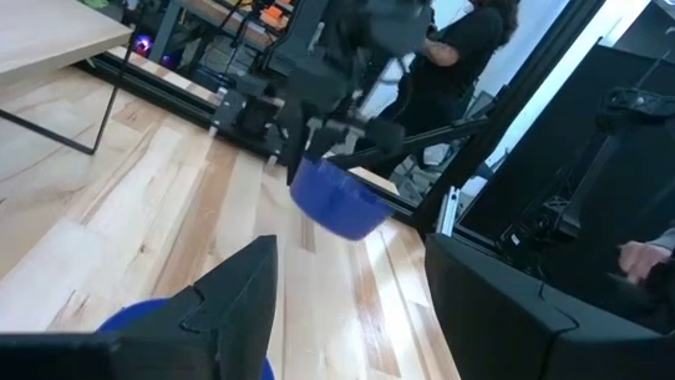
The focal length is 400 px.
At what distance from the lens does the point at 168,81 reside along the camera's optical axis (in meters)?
0.695

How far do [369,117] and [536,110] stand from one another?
337.7 cm

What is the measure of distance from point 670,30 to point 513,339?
4.561 meters

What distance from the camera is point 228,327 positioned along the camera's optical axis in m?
0.064

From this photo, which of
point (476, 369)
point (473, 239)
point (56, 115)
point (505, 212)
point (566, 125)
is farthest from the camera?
point (505, 212)

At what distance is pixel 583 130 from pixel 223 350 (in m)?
3.036

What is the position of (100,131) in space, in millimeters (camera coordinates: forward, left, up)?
(460, 280, 69)

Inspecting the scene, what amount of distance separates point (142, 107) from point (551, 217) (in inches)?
31.51

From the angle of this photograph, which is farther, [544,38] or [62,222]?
[544,38]

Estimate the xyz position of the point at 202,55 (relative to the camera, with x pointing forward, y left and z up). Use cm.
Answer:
(269.5, 92.4, 91.8)

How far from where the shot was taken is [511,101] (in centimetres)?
68.3

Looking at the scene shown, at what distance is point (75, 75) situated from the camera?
0.583 meters

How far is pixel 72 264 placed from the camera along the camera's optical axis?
0.318 m

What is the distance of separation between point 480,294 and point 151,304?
9.92 inches

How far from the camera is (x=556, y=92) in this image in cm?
303.4

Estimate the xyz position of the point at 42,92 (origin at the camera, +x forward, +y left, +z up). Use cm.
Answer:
(49.9, 38.2, 12.6)

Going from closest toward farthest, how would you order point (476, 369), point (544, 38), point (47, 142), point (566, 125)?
point (476, 369) < point (47, 142) < point (544, 38) < point (566, 125)

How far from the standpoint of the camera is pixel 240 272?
79 millimetres

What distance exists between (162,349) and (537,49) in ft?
2.436

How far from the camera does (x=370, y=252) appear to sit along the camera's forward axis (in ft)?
2.029

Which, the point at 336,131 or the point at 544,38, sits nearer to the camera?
the point at 336,131

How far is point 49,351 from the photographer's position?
34mm
